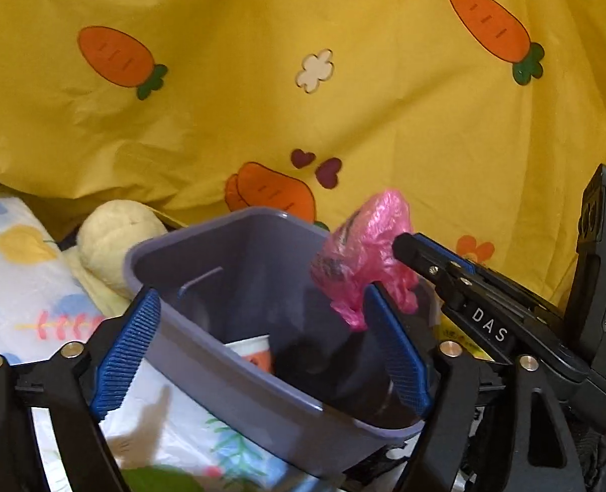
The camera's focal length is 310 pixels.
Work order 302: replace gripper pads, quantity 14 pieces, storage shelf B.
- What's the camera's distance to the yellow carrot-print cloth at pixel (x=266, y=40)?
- 39.7 centimetres.
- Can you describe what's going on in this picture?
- A crumpled pink plastic bag is at the black and blue gripper fingers over a grey-purple bin. The bin sits on white fabric with colourful prints, next to a soft cream-coloured object. Behind it hangs a yellow cloth decorated with carrots, hearts and a pale flower.
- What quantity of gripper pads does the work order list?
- 14 pieces
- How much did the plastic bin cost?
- I can't tell the bin's price from a photo.
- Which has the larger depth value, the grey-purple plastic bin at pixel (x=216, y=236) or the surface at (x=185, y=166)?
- The surface at (x=185, y=166).
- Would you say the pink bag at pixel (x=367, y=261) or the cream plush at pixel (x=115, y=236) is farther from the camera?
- The cream plush.
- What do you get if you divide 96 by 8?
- Dividing 96 by 8 gives 12.
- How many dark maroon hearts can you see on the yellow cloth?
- Two maroon hearts.
